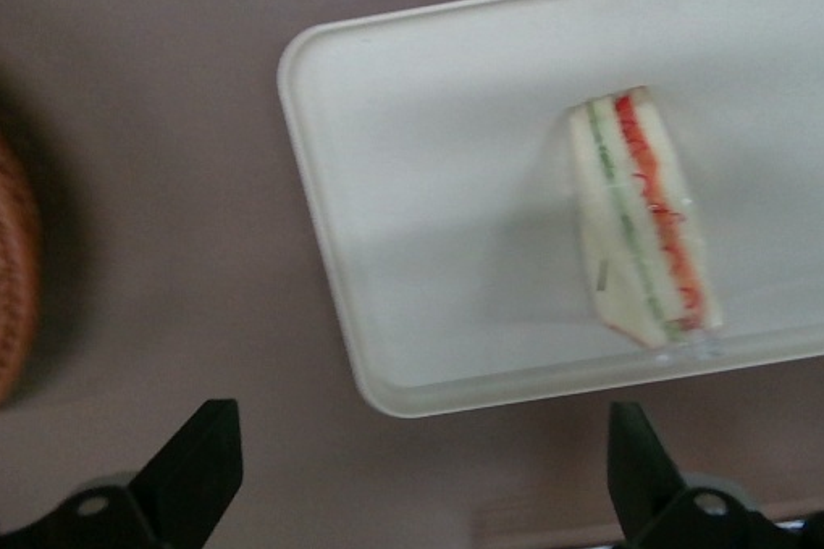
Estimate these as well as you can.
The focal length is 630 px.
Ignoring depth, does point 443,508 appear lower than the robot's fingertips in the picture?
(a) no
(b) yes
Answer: (b) yes
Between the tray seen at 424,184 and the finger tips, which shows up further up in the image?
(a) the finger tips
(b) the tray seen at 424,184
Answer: (b) the tray seen at 424,184
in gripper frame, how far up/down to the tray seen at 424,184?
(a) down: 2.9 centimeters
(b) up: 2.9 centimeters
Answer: (b) up: 2.9 centimeters
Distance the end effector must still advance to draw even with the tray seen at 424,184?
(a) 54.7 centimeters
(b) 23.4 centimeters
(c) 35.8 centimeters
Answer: (b) 23.4 centimeters
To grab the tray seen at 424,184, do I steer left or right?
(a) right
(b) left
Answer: (b) left
